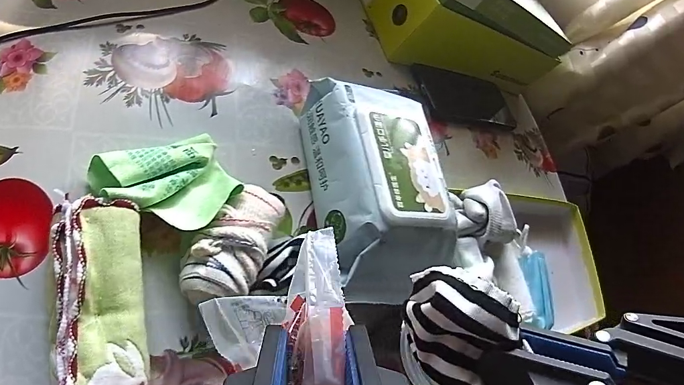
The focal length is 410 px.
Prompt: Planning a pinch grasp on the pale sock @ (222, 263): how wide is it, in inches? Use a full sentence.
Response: The real width of the pale sock @ (222, 263) is roughly 1.6in.

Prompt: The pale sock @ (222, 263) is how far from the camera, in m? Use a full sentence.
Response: The pale sock @ (222, 263) has a depth from the camera of 0.229m.

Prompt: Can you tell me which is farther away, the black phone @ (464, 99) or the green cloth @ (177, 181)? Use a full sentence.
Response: Of the black phone @ (464, 99) and the green cloth @ (177, 181), the camera is farther from the black phone.

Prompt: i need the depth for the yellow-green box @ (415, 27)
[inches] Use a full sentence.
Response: In camera coordinates, the yellow-green box @ (415, 27) has a depth of 15.3in.

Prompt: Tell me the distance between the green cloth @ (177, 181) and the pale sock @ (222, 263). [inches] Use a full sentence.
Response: In the real scene, the green cloth @ (177, 181) and the pale sock @ (222, 263) are separated by 2.7in, point to point.

